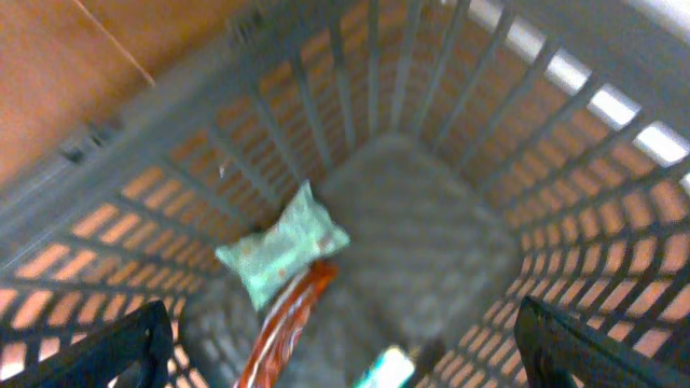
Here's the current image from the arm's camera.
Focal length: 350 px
If I'm looking through this camera, how far away is the surface at 381,313, in centimeters? A rough figure will do.
=> It's roughly 39 cm from the lens.
How far is the surface at 409,135 from where the picture was taken, in centimeters? A rough figure will do.
=> It's about 42 cm away.
What's the distance to the surface at 244,335 from the camera position, in centimeters? A rough figure will do.
=> 39 cm or so.
What's the z-distance of the surface at 399,39 from the camera, in centimeters? A rough figure will do.
=> Close to 29 cm.
Which has more distance from the camera: the surface at 410,322 or the surface at 409,58?
=> It would be the surface at 410,322.
